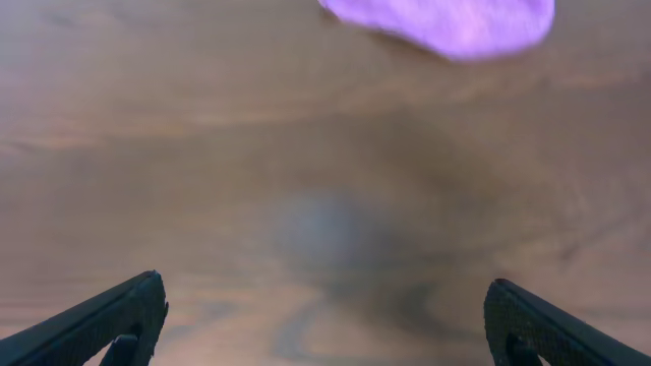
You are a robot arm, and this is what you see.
For the fingers to line up with the purple cloth at (x=471, y=29), the hand should shift seventeen centimetres to the right.
